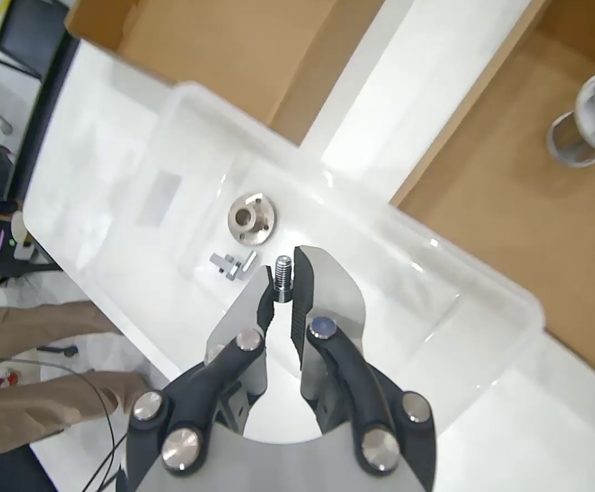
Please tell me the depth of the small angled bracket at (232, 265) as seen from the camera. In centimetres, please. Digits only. 28
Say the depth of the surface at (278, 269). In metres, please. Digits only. 0.12
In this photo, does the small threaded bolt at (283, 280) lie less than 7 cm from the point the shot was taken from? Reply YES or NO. NO
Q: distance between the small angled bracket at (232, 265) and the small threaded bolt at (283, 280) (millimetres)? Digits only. 181
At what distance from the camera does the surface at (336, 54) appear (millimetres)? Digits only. 229
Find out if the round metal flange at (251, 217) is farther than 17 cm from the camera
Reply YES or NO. YES
